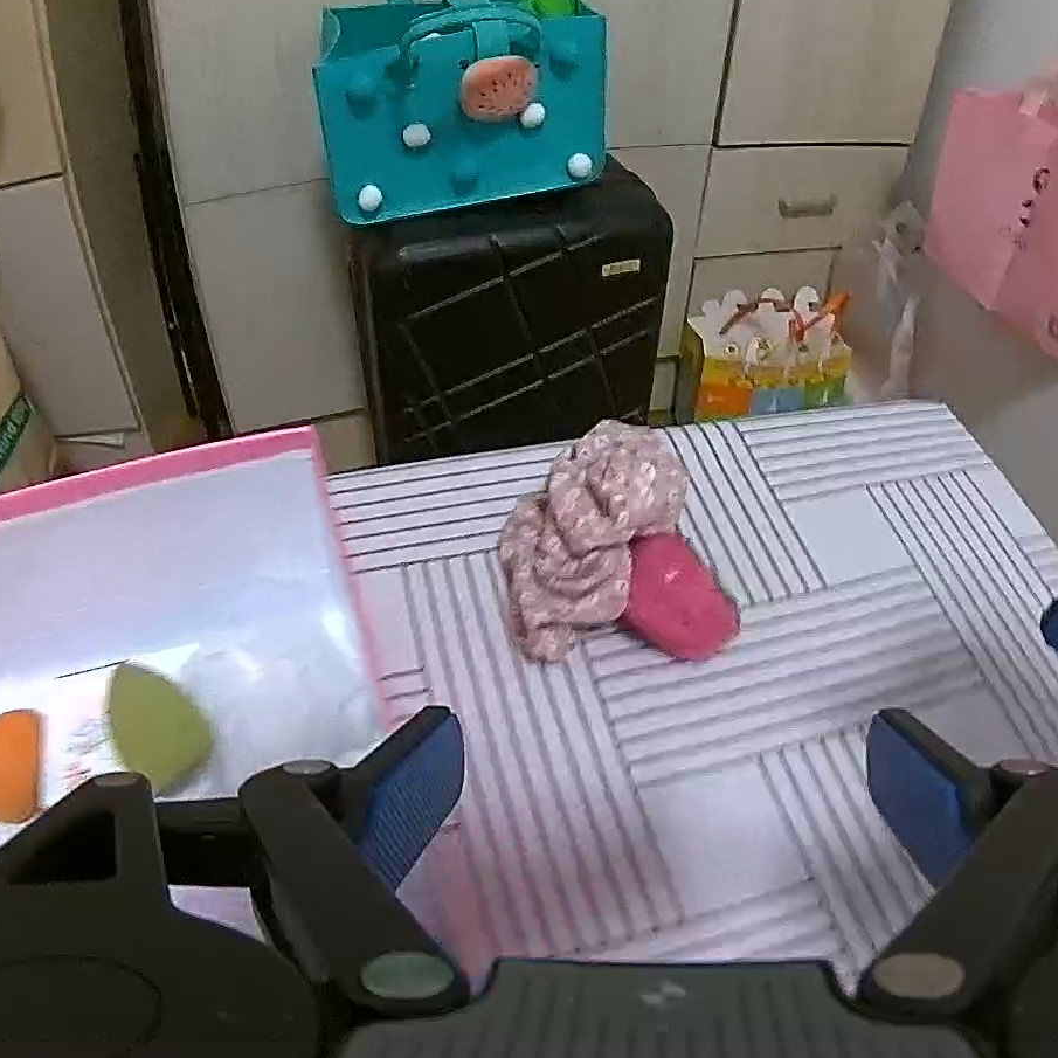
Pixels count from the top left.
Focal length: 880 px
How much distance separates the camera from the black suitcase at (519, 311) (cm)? 93.0 cm
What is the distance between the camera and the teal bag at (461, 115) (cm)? 79.1 cm
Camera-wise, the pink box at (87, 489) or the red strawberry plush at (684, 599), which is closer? the pink box
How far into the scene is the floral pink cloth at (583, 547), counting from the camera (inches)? 13.7 in
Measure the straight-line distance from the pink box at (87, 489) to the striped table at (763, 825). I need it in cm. 29.3 cm
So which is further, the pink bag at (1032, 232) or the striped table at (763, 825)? the pink bag
